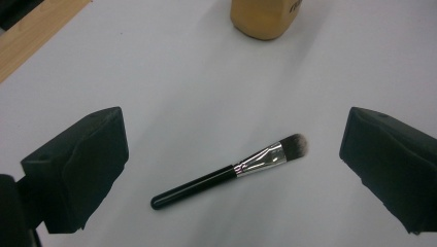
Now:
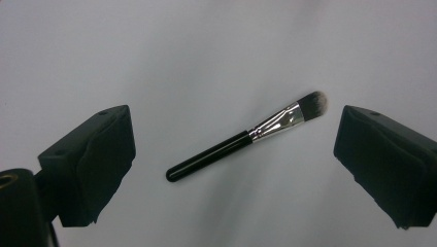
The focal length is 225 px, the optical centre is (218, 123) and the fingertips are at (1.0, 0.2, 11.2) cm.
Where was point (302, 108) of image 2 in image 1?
[284, 148]
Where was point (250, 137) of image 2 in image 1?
[235, 171]
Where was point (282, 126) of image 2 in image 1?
[266, 163]
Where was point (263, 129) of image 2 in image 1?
[247, 164]
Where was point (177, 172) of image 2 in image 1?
[162, 200]
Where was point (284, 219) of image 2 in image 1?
out of view
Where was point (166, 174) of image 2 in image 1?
[151, 202]
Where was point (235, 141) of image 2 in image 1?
[220, 174]
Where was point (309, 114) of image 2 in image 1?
[291, 154]
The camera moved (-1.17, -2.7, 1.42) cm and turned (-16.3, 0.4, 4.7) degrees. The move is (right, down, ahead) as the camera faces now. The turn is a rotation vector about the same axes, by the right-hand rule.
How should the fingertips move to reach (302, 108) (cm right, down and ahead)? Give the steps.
Match in image 1: (284, 148)
Lens distortion: small
Without the rotation = (284, 148) rotated by (16.3, -0.4, -4.7) degrees = (282, 78)
Disparity in y = 78 − 108 = -30 px
Pixels from centre = 78 − 123 = -45 px
Depth = (focal length × move down − pixels from centre × move ahead) ÷ disparity = (225 × (-2.7) − (-45) × 1.42) ÷ (-30) = (-607.5 − (-63.9)) ÷ (-30) = -543.6 ÷ (-30) = 18.1 cm
Right of the camera = (x − centre x) × depth ÷ focal length = (302 − 218) × 18.1 ÷ 225 = 6.8 cm
Down from the camera = (y − centre y) × depth ÷ focal length = (108 − 123) × 18.1 ÷ 225 = -1.2 cm
Offset = (right, down, depth) − fingertips = (6.8, -1.2, 18.1) − (1.0, 0.2, 11.2) = (5.8, -1.4, 6.9) cm
Is that point where the fingertips would close? no
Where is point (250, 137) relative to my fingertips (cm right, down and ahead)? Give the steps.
Match in image 1: (235, 171)
Lens distortion: small
Without the rotation = (235, 171) rotated by (16.3, -0.4, -4.7) degrees = (234, 105)
Disparity in y = 105 − 137 = -32 px
Pixels from centre = 105 − 123 = -18 px
Depth = (focal length × move down − pixels from centre × move ahead) ÷ disparity = (225 × (-2.7) − (-18) × 1.42) ÷ (-32) = (-607.5 − (-25.56)) ÷ (-32) = -581.94 ÷ (-32) = 18.2 cm
Right of the camera = (x − centre x) × depth ÷ focal length = (250 − 218) × 18.2 ÷ 225 = 2.6 cm
Down from the camera = (y − centre y) × depth ÷ focal length = (137 − 123) × 18.2 ÷ 225 = 1.1 cm
Offset = (right, down, depth) − fingertips = (2.6, 1.1, 18.2) − (1.0, 0.2, 11.2) = (1.6, 0.9, 7.0) cm
Is that point where the fingertips would close? no
